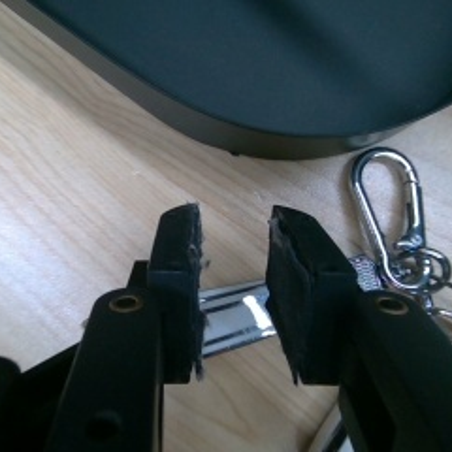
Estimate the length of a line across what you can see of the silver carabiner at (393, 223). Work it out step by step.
Actual span ≈ 1.9 cm
Opposite edges: (367, 233), (423, 212)
Apparent span = √((423 − 367)² + (233 − 212)²) = 60 px
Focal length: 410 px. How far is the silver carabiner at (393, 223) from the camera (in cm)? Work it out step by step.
Distance = focal length × actual span ÷ apparent span = 410 × 1.9 ÷ 60 = 13.0 cm
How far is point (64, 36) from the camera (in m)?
0.12
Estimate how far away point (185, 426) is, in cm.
13.1
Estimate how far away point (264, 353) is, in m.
0.13
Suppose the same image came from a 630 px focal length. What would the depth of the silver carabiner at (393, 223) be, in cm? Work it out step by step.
Distance = focal length × actual span ÷ apparent span = 630 × 1.9 ÷ 60 = 19.9 cm
